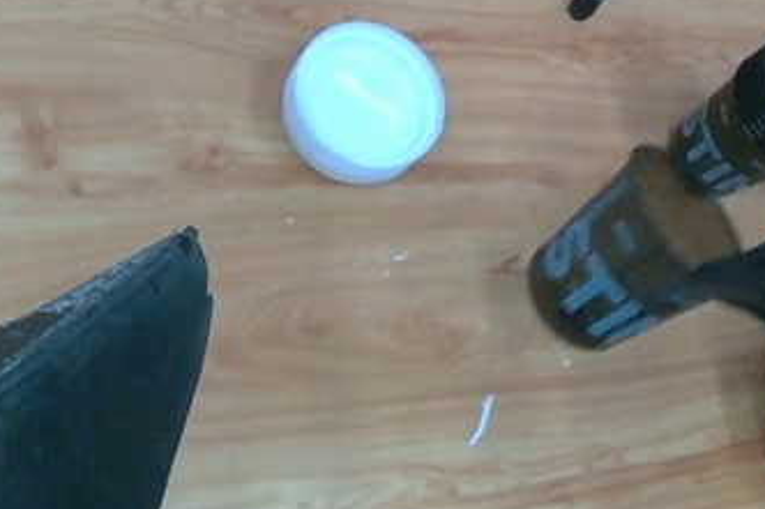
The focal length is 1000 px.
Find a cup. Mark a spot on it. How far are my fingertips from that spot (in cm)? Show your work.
Where the fingertips would meet: at (489, 260), depth ≈ 14.9 cm
Cup: at (648, 231), depth ≈ 46.8 cm
Forward = object depth - fingertip depth = 46.8 - 14.9 = 31.9 cm
Right of the fingertips ≈ 7.1 cm
Down from the fingertips ≈ 2.4 cm
Distance = √(forward² + right² + down²) = √(31.9² + 7.1² + 2.4²) = 32.8 cm
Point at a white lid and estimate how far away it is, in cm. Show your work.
Position in the image: (362, 86)
Opposite edges: (306, 48), (415, 157)
Size in the image = √((415 - 306)² + (157 - 48)²) = 154 px
Actual size ≈ 9.0 cm
Depth = focal length × actual size / size in the image = 1000 × 9.0 / 154 = 58.4 cm
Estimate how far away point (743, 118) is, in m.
0.656
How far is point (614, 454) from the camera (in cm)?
61.7
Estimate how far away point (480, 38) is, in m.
0.699
